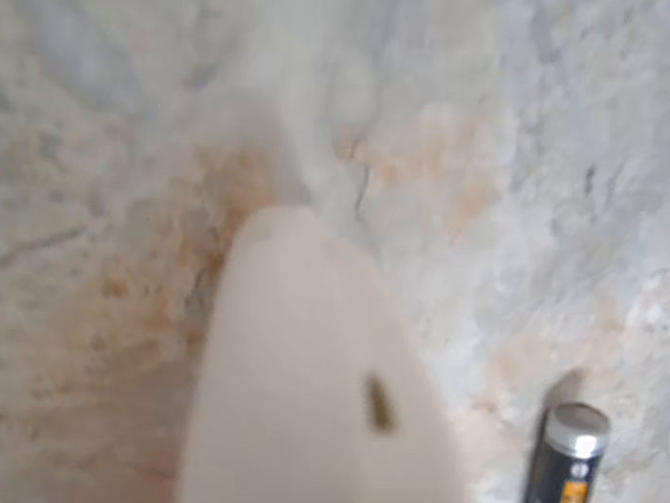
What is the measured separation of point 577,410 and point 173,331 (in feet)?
0.259

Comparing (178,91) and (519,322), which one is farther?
(519,322)

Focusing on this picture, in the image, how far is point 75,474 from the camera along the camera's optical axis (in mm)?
68

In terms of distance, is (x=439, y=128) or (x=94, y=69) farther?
(x=439, y=128)

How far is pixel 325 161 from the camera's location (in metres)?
0.075

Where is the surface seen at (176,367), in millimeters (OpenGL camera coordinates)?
(-19, -13, -72)

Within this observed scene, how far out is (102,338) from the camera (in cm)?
6.6

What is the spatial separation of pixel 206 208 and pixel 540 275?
5.6cm

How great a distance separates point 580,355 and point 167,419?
0.246 feet

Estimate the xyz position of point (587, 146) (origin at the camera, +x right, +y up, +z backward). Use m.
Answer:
(0.034, 0.012, -0.098)

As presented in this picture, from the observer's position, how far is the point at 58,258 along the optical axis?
0.201ft

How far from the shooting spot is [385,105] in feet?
0.254

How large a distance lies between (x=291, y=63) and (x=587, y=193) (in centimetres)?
5.3

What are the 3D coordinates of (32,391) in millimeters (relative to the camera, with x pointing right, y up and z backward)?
(-32, -14, -63)

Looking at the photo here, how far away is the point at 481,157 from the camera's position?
8.8cm

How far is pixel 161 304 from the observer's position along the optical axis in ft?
0.225

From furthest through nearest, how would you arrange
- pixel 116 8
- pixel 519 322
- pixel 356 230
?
pixel 519 322 > pixel 356 230 > pixel 116 8

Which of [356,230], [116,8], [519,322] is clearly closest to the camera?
[116,8]

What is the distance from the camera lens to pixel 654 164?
0.354 ft

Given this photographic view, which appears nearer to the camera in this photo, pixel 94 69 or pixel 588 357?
pixel 94 69

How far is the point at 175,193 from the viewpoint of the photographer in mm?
66
